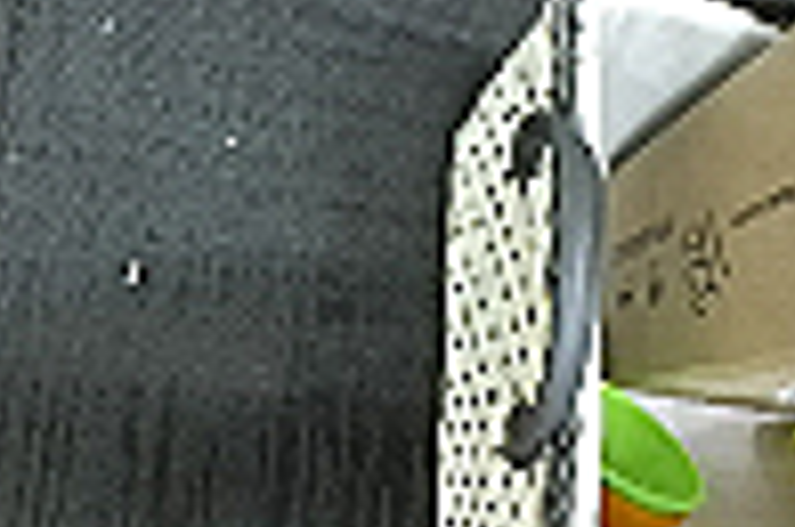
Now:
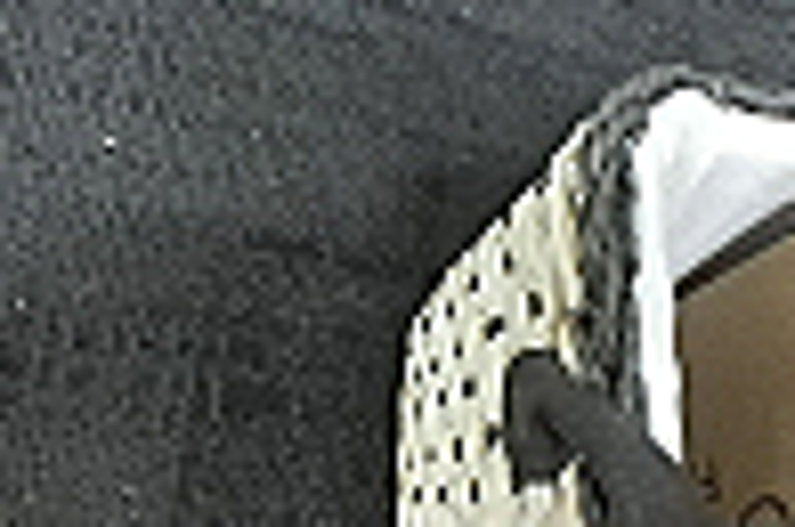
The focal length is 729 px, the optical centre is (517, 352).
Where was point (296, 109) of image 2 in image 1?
[350, 114]
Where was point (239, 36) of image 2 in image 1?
[309, 66]
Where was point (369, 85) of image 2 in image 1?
[398, 93]
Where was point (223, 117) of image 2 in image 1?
[302, 122]
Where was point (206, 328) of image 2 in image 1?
[301, 264]
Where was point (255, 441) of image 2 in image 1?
[337, 337]
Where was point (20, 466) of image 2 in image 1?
[192, 352]
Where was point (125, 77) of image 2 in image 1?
[239, 100]
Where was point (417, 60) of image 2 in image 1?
[430, 73]
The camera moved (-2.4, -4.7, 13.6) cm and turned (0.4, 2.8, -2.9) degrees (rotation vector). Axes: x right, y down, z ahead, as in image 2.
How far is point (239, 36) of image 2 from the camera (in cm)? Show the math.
In image 1: (309, 66)
Lens distortion: small
Without the rotation = (309, 66) rotated by (-0.4, -2.8, 2.9) degrees = (285, 56)
Disparity in x = 285 - 239 = 46 px
Pixels from centre = 285 - 517 = -232 px
Depth = (focal length * move right - pixels from centre * move ahead) / disparity = (729 * (-2.4) - (-232) * 13.6) / 46 = (-1749.6 - (-3155.2)) / 46 = 1405.6 / 46 = 30.6 cm
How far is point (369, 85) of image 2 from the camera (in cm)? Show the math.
In image 1: (398, 93)
Lens distortion: small
Without the rotation = (398, 93) rotated by (-0.4, -2.8, 2.9) degrees = (375, 90)
Disparity in x = 375 - 369 = 6 px, too small to triangulate
Depth by eye: about 32.1 cm
